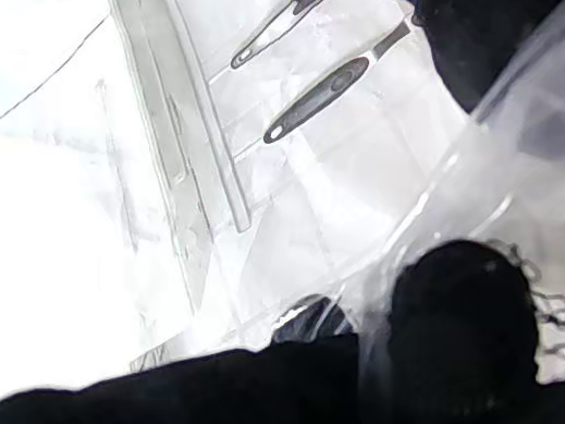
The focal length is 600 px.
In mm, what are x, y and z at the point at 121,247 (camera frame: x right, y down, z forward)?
(-184, 44, 712)

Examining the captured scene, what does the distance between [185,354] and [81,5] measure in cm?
51.7

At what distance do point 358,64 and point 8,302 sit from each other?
0.530 m

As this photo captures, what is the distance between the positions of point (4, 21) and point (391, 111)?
2.153 feet

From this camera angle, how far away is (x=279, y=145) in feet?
2.095

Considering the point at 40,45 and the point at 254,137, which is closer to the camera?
the point at 254,137

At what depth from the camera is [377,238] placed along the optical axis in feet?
1.791

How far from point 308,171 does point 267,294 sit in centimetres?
13.1

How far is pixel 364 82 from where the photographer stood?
60.0 centimetres

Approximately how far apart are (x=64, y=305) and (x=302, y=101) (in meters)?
0.373

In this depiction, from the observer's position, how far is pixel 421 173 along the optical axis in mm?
537

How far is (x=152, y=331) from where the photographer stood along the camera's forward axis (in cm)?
65.1

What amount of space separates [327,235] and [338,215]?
0.022 meters

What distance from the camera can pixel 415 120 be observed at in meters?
0.556

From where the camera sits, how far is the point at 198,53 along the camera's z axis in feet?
2.440

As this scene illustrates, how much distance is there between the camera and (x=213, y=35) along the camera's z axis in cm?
73.8

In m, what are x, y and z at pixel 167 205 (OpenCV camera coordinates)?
(-0.127, -0.005, 0.693)

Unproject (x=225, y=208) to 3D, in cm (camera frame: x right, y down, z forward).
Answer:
(-5.8, -0.2, 65.0)

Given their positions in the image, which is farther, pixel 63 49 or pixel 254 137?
pixel 63 49

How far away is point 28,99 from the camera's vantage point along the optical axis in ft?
2.904
